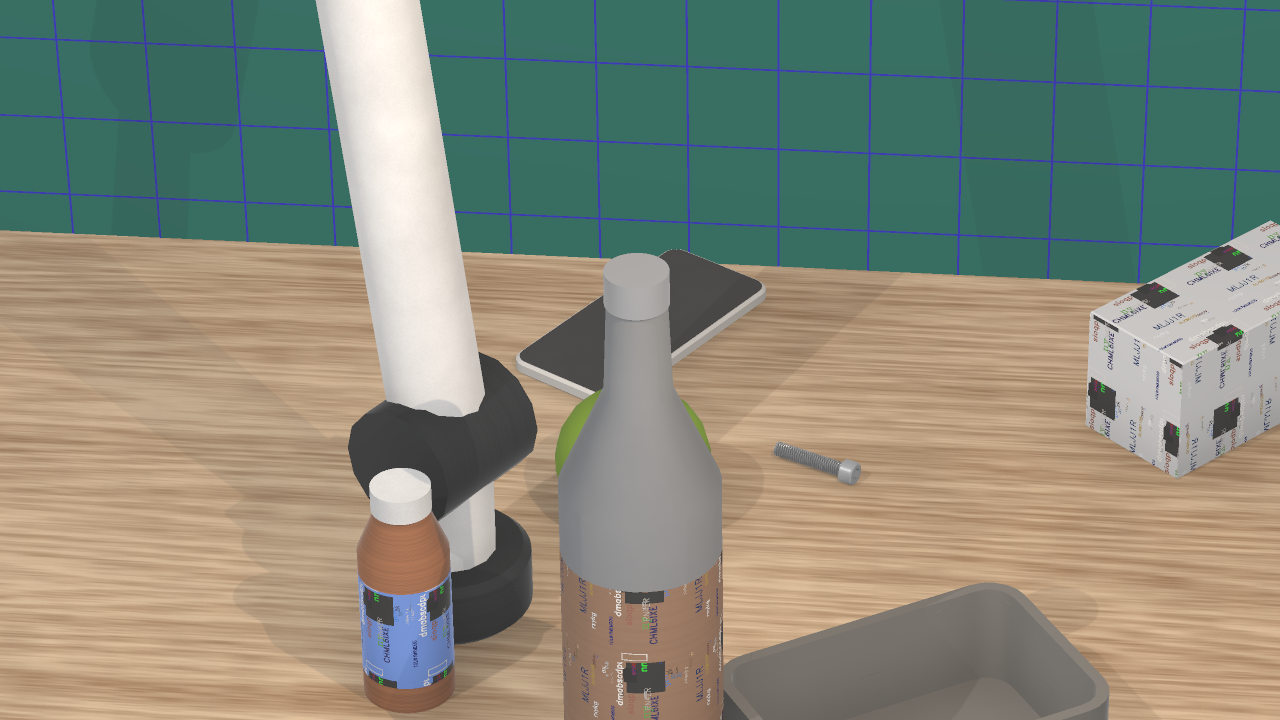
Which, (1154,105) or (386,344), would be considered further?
(1154,105)

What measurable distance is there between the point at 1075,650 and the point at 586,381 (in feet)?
1.30

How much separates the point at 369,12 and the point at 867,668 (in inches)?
15.92

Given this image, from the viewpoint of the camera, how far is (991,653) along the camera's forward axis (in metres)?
2.55

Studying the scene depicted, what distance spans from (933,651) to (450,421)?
26.3cm

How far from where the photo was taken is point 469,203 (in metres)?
3.14

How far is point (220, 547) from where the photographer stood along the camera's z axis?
105.04 inches

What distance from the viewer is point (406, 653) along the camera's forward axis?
2.53 meters

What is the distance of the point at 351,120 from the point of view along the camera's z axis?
8.099 ft

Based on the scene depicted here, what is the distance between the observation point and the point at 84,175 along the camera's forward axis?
315.8cm

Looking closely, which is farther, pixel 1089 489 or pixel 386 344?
pixel 1089 489

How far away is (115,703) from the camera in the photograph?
8.390 ft

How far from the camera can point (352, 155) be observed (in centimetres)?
247.9

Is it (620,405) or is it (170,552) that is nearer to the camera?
(620,405)

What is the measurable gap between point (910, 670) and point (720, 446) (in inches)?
9.70

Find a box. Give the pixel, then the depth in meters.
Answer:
(1191, 357), 2.672 meters

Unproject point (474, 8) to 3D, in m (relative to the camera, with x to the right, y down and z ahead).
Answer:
(-0.098, -0.209, 3.063)

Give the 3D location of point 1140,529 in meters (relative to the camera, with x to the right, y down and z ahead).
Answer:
(0.259, 0.088, 2.670)
